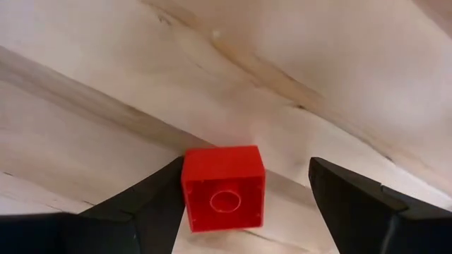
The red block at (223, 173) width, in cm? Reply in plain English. To fit around the red block at (223, 173), the fingers should spread 3.2 cm.
